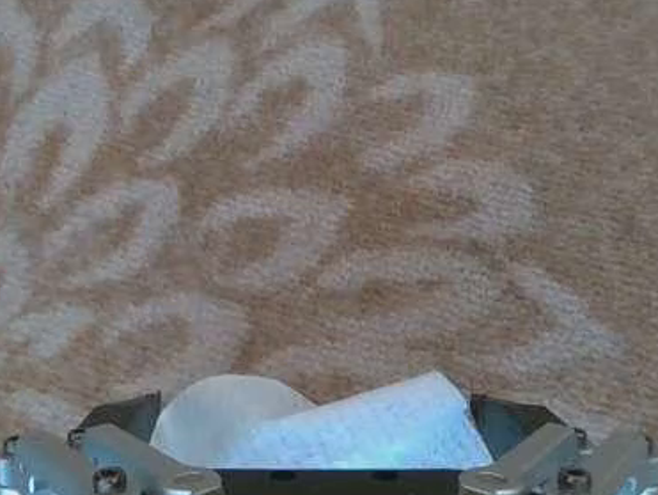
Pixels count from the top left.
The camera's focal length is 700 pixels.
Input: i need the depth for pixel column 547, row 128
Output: 26.9 centimetres.
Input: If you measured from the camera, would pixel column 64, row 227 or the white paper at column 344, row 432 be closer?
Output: The white paper at column 344, row 432.
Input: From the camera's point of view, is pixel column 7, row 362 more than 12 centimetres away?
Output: Yes.
